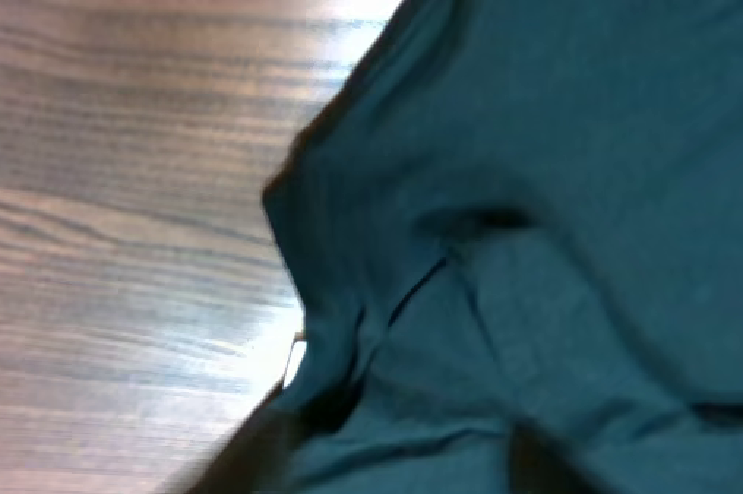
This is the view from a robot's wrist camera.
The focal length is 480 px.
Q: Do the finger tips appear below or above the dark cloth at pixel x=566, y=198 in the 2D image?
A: below
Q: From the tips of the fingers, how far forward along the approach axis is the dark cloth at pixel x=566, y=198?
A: 11.9 cm
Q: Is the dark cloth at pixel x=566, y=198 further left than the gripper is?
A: nope
